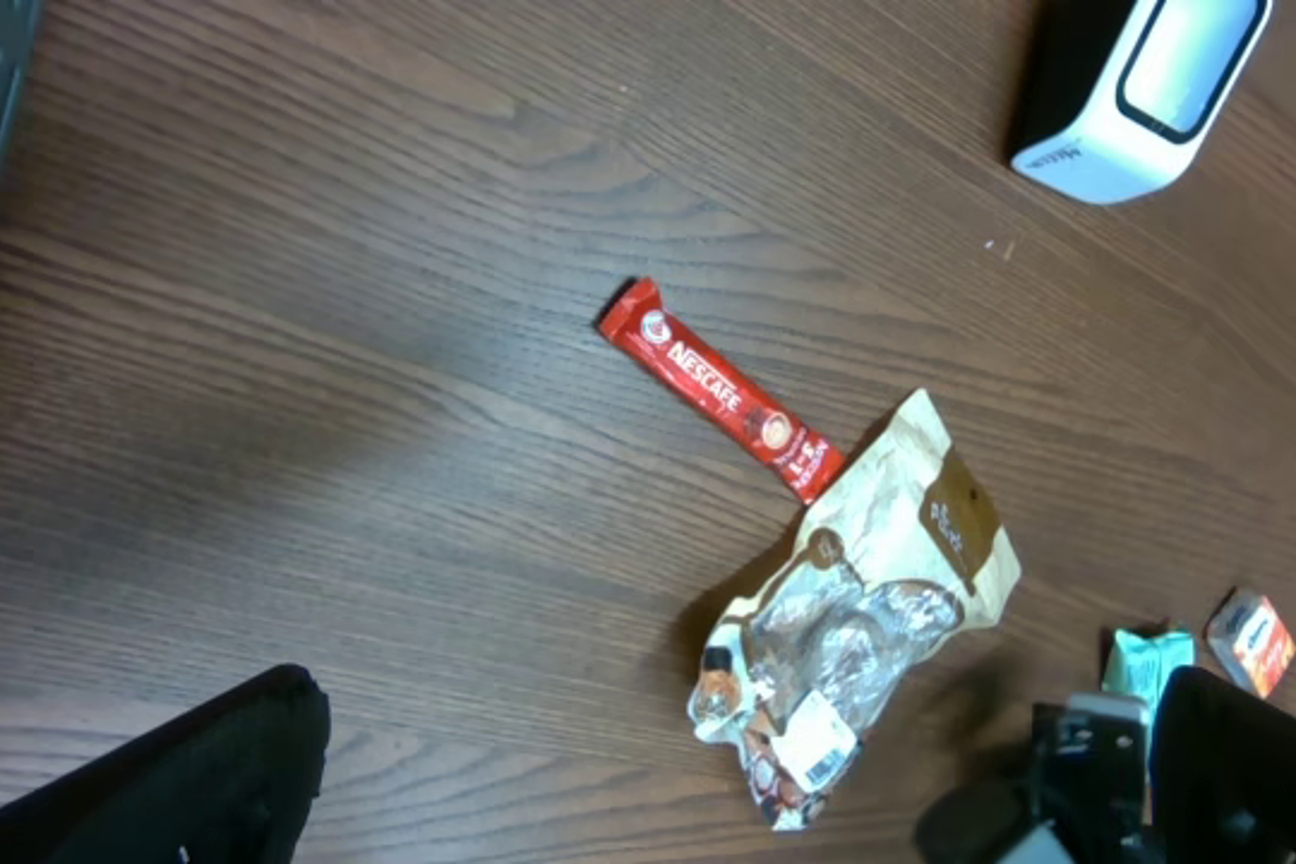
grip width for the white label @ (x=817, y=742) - 38 mm
